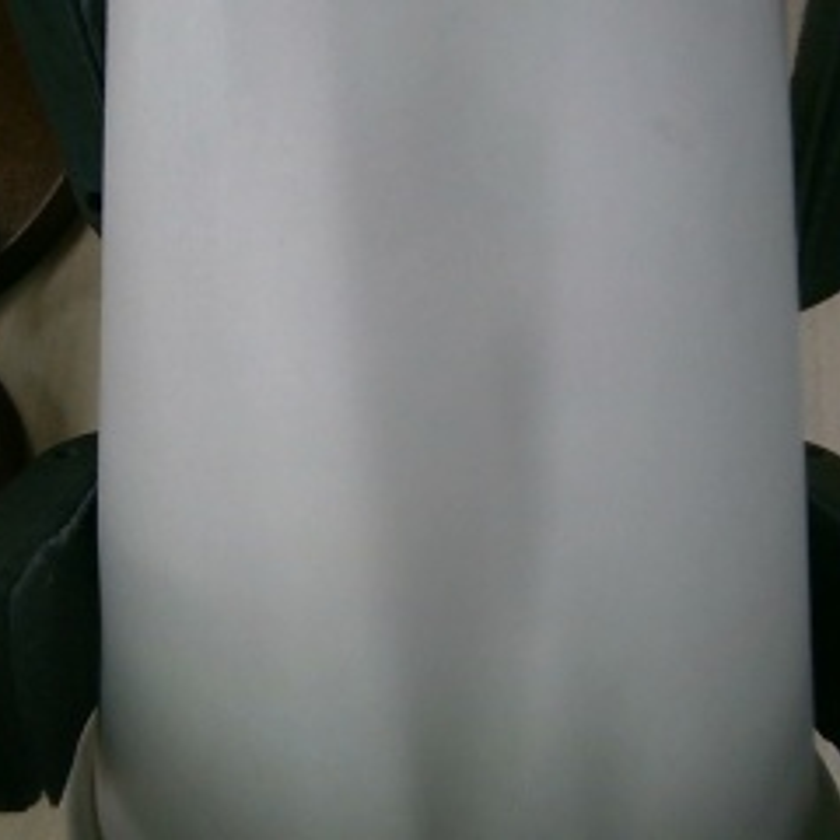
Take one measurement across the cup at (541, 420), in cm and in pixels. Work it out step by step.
Real size ≈ 6.0 cm
Edges: (103, 420), (799, 420)
Size in pixels = 799 - 103 = 696 px
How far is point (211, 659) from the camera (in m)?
0.061
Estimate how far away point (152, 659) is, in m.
0.065
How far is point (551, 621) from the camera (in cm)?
5.6
